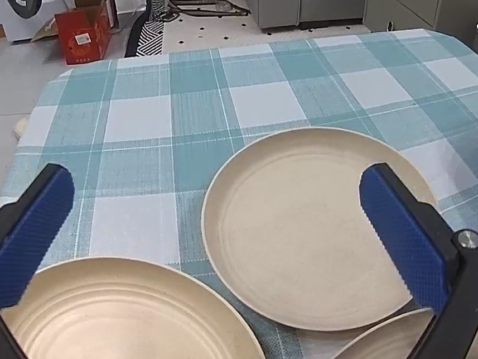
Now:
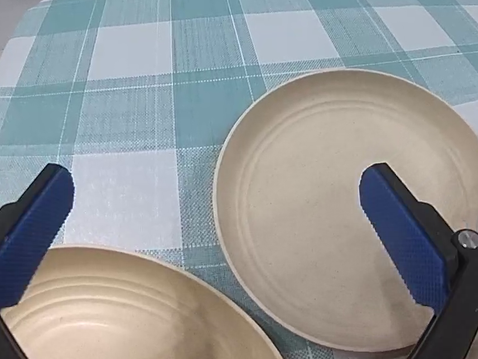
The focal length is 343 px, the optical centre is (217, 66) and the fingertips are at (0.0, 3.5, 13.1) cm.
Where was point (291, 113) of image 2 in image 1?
[264, 163]
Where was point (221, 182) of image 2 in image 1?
[207, 214]
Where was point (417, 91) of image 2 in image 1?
[370, 142]
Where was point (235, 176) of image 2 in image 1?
[219, 209]
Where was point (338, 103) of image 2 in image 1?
[302, 154]
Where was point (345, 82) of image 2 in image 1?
[309, 137]
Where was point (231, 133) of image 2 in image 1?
[215, 178]
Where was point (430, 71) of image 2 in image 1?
[385, 123]
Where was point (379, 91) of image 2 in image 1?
[337, 144]
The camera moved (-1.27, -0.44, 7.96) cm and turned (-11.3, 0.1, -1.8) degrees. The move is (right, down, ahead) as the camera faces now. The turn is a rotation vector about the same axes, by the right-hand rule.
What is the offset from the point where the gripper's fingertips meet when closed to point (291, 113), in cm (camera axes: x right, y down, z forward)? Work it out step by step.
Same point in image 1: (264, 163)
Lens distortion: small
Without the rotation = (264, 163) rotated by (11.3, -0.1, 1.8) degrees = (260, 94)
Shift in x = 260 − 291 = -31 px
Pixels from centre = 260 − 217 = 43 px
Depth = (focal length × move right − pixels from centre × move ahead) / shift = (343 × (-1.27) − 43 × 7.96) / (-31) = (-435.61 − 342.28) / (-31) = -777.89 / (-31) = 25.1 cm
Right of the camera ≈ 5.6 cm
Down from the camera ≈ 3.6 cm
Offset = (right, down, depth) − fingertips = (5.6, 3.6, 25.1) − (0.0, 3.5, 13.1) = (5.6, 0.1, 12.0) cm
Would the fingertips close on that exact spot? no
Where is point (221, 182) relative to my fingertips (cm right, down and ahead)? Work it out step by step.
Same point in image 1: (207, 214)
Lens distortion: too large to triangulate
Depth by eye ≈ 19.0 cm
Right of the camera ≈ 0.2 cm
Down from the camera ≈ 6.7 cm
Offset = (right, down, depth) − fingertips = (0.2, 6.7, 19.0) − (0.0, 3.5, 13.1) = (0.2, 3.2, 5.9) cm
Would the fingertips close on that exact spot? no
